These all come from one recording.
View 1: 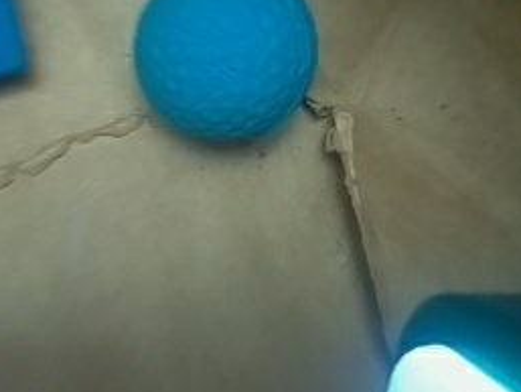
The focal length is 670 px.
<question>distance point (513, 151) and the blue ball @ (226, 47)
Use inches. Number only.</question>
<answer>3.7</answer>
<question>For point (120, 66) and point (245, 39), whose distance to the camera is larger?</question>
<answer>point (120, 66)</answer>
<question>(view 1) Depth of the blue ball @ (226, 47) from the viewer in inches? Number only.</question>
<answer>5.3</answer>
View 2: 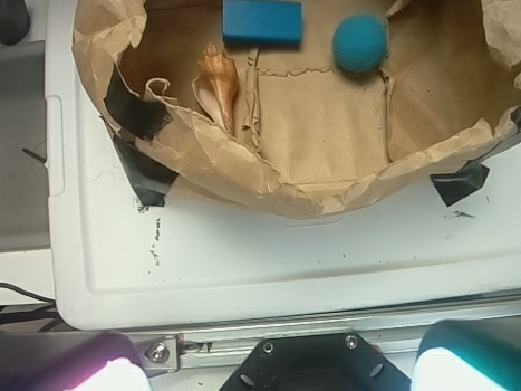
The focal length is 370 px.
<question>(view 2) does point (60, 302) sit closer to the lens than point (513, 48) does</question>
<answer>No.</answer>
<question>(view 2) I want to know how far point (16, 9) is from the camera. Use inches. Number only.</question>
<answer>12.5</answer>
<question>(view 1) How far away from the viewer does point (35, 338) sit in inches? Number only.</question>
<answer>6.1</answer>
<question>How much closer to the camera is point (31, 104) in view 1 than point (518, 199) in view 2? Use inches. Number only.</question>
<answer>4.8</answer>
